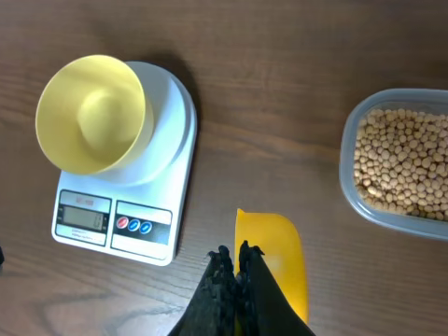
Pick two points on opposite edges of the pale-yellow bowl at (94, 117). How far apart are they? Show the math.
Real size ≈ 11.3 cm
Opposite edges: (38, 139), (143, 93)
Size in pixels = sqrt((143 - 38)^2 + (139 - 93)^2) = 115 px
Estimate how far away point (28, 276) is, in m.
0.368
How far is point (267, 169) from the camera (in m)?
0.338
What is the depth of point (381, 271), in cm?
30.4
